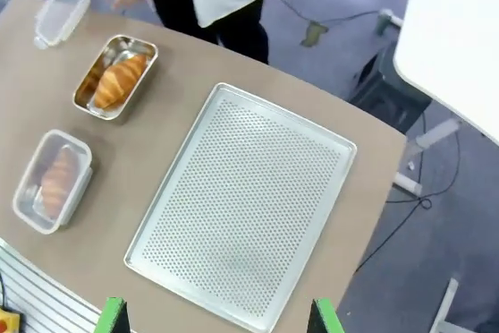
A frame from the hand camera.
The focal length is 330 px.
Judged by actual dimensions rather than image size, the smaller of the bread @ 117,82 and the perforated silver metal tray @ 226,235 is the bread.
For the bread to get to the container @ 28,199, it must be dragged across the image to the left.
The bread is the target; the vertical direction the container @ 28,199 needs to travel in the image is up.
From the camera's view, relative to the perforated silver metal tray @ 226,235, the container @ 28,199 is on the left.
Sliding the perforated silver metal tray @ 226,235 over to the bread would move it in the image in this vertical direction: up.
